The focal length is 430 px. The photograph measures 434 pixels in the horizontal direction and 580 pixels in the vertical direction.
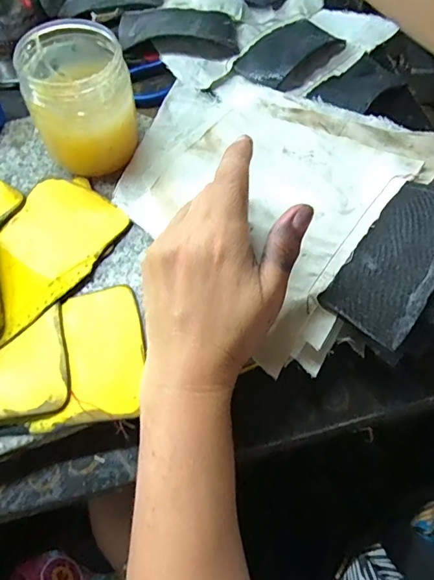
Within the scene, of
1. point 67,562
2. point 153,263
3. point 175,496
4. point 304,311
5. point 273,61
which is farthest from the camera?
point 67,562

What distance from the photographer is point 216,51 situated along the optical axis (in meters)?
0.437

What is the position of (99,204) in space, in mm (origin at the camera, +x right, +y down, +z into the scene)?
(-90, -66, 331)

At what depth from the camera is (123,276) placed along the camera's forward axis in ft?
1.020

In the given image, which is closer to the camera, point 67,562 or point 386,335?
point 386,335

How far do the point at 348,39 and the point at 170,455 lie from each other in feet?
1.432

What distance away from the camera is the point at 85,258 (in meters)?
0.309

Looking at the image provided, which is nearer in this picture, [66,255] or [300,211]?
[300,211]

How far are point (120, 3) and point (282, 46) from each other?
0.556 ft

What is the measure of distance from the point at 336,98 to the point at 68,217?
0.841 ft

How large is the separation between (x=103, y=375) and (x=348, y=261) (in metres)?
0.174

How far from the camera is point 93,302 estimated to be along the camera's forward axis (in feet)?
0.983

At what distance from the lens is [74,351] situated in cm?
28.2

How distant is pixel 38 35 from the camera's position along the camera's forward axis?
0.992 ft

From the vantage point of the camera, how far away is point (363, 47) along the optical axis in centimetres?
43.9

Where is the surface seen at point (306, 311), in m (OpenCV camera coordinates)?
(0.057, 0.014, 0.278)

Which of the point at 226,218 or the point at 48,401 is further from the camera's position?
the point at 48,401

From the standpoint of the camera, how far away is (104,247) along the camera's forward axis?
31.4 cm

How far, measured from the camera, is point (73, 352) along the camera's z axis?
0.925 feet

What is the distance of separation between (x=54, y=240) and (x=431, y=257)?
0.831ft

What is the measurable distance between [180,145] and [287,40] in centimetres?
18.3

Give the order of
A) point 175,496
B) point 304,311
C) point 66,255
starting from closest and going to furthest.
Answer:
point 175,496 → point 304,311 → point 66,255

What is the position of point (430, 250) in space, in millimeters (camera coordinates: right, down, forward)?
(131, -24, 267)
